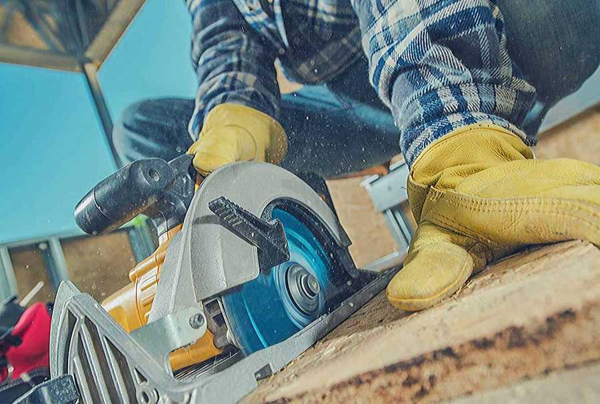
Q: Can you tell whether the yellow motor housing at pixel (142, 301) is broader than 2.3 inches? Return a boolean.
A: true
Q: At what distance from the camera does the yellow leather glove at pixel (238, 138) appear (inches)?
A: about 25.4 inches
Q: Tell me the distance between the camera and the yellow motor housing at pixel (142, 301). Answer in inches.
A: about 18.4 inches
